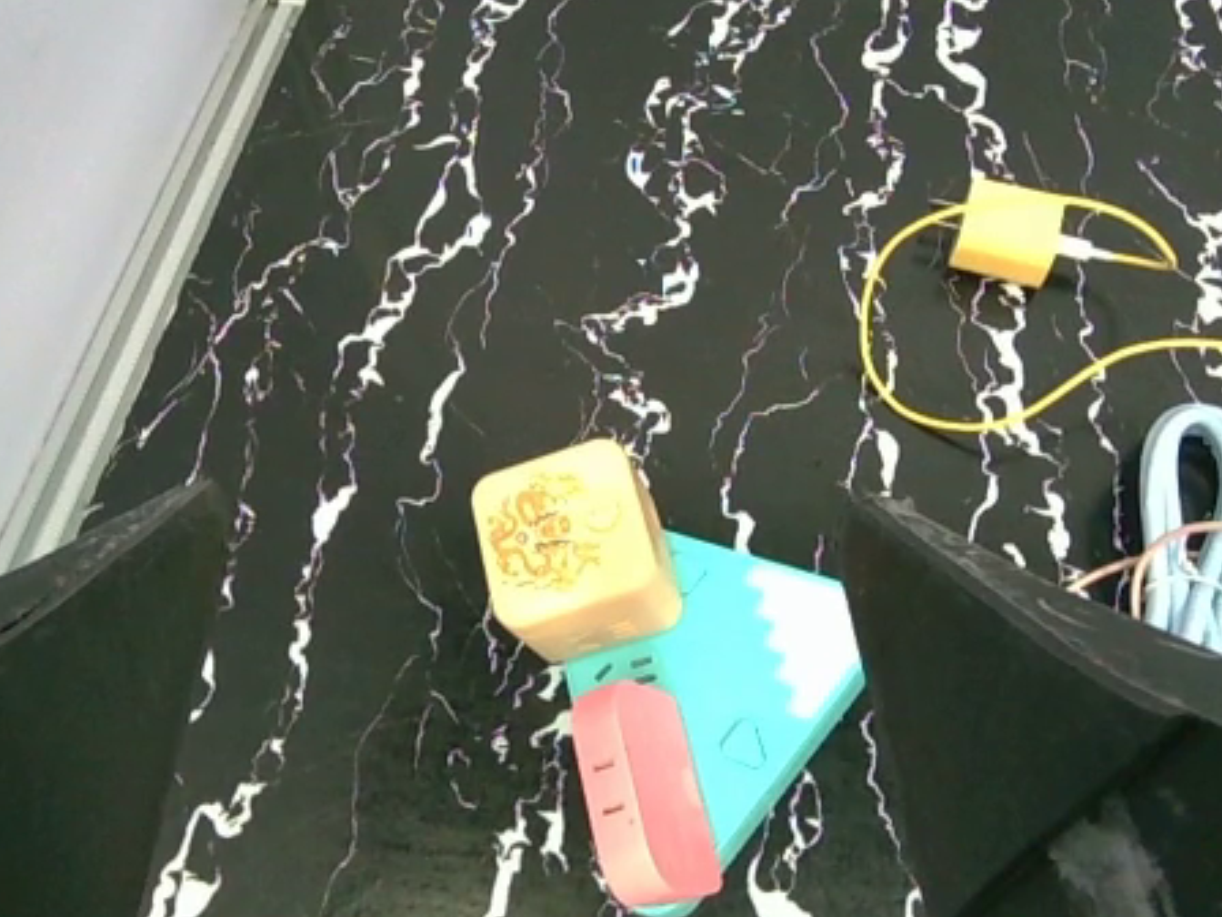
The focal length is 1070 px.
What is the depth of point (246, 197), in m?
0.560
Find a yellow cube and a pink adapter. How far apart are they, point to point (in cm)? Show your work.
Yellow cube: pixel (574, 544), depth ≈ 35.1 cm
Pink adapter: pixel (628, 730), depth ≈ 32.5 cm
Offset across the image ≈ 5.5 cm
Depth offset = 35.1 - 32.5 = 2.6 cm
Distance = √(offset across the image² + depth offset²) = √(5.5² + 2.6²) = 6.1 cm
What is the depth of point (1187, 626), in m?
0.381
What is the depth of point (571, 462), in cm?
36.5
